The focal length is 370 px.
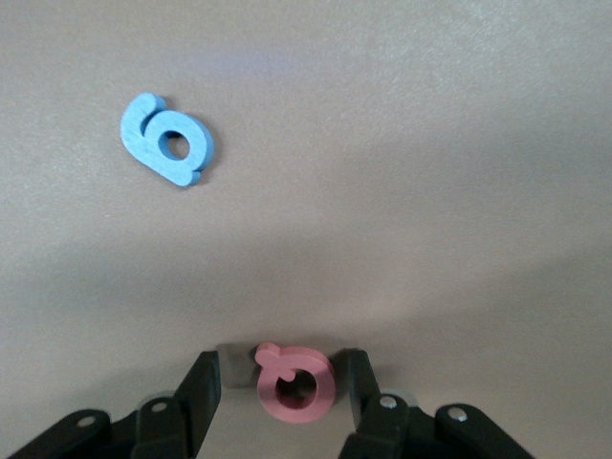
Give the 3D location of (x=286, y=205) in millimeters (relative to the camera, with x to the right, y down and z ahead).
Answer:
(-9, -10, 145)

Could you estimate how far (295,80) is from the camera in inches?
5.39

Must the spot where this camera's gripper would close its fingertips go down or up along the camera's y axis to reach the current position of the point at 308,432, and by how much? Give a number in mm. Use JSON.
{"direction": "down", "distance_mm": 30}

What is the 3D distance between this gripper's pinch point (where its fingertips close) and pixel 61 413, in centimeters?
10.3

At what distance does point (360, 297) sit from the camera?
15.1cm

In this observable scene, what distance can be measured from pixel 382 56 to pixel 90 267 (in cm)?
14.2

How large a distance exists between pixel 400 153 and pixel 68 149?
12.9 centimetres

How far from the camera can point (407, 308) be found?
151 millimetres

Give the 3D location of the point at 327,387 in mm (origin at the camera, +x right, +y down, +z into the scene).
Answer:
(8, 62, 146)

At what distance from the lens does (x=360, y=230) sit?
0.146m

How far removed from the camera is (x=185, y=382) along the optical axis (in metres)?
0.129

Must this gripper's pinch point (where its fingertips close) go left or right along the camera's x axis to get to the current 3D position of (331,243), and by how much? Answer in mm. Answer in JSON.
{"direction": "right", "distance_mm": 20}

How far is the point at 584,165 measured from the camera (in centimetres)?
13.9

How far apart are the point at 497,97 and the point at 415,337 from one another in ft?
0.324

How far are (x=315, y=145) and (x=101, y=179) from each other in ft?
0.280

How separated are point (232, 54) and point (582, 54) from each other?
0.127 metres

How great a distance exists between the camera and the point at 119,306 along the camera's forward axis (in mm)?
155

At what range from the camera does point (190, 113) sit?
140 mm

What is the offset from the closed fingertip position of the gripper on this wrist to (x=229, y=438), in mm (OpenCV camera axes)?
(-25, 33, 1)

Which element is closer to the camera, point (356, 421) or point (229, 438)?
point (356, 421)

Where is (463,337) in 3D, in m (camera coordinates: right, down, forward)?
(0.064, 0.044, 0.153)

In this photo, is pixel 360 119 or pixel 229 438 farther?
pixel 229 438

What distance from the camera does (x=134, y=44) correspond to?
0.136 metres

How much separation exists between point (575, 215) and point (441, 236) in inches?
2.05
